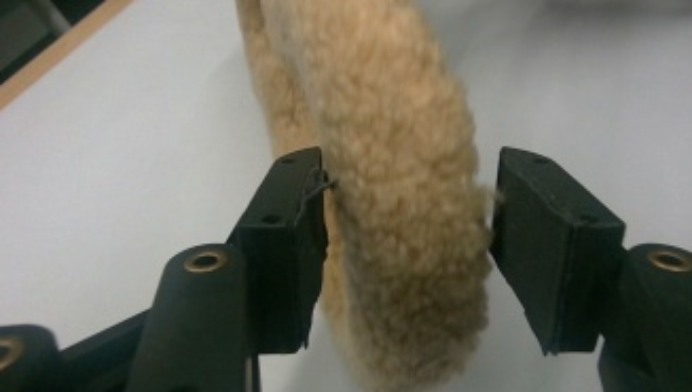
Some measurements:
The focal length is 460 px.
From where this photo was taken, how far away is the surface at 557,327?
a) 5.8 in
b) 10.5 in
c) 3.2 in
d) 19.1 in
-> c)
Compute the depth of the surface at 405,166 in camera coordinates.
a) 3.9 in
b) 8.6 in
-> a)
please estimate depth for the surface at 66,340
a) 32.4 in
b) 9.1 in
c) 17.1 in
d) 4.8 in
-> b)
